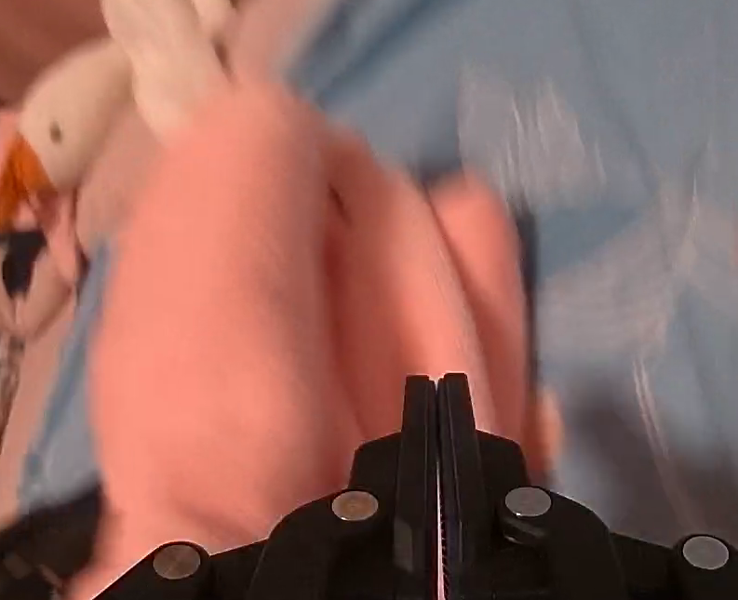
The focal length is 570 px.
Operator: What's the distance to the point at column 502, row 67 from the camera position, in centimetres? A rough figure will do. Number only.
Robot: 26
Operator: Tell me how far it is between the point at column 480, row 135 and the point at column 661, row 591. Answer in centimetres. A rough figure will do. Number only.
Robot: 22
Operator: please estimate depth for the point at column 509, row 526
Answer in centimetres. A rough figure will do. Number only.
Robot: 8
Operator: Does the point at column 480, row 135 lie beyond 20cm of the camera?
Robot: yes
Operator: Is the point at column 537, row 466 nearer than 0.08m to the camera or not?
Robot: no
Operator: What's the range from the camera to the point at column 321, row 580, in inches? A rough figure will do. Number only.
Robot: 3
